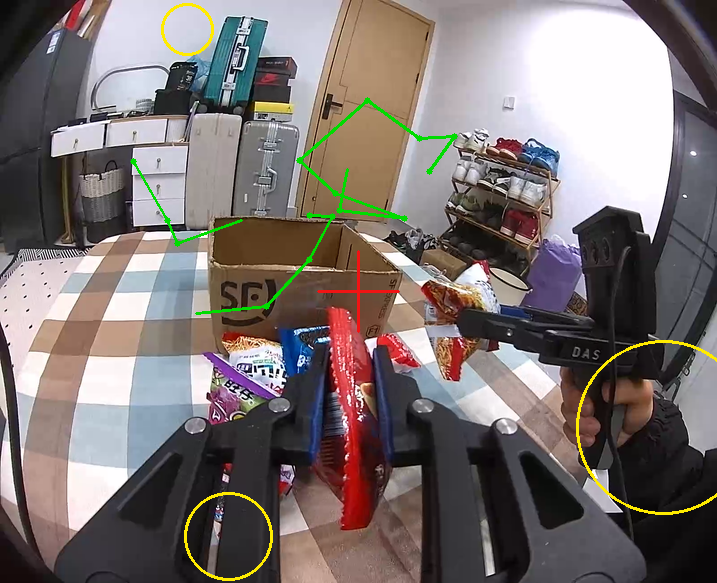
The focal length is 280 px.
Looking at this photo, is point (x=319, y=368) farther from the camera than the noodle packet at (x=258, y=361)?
No

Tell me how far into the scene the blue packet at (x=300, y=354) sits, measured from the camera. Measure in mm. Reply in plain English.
The blue packet at (x=300, y=354) sits about 235 millimeters away.

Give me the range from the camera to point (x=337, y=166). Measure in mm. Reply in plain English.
2239 millimeters from the camera.

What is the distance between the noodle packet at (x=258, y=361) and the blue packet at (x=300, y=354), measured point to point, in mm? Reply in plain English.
Just about 38 millimeters.

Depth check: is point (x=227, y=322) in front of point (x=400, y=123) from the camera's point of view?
Yes

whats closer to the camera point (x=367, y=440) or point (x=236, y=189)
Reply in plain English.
That's point (x=367, y=440).

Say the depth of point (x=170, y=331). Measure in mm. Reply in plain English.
277 millimeters.

